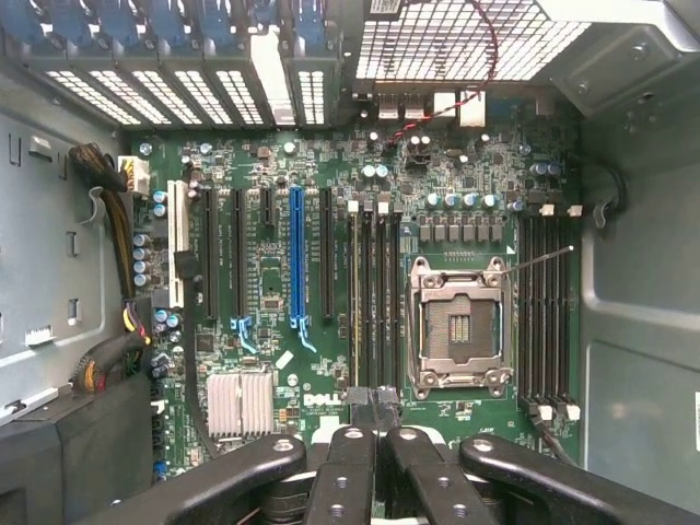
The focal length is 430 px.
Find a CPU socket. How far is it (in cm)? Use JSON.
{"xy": [457, 334], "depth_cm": 31.6}
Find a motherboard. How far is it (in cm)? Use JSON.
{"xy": [397, 259], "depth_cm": 31.1}
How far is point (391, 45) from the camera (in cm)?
23.2
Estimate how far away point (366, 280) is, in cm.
31.2
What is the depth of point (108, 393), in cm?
23.6
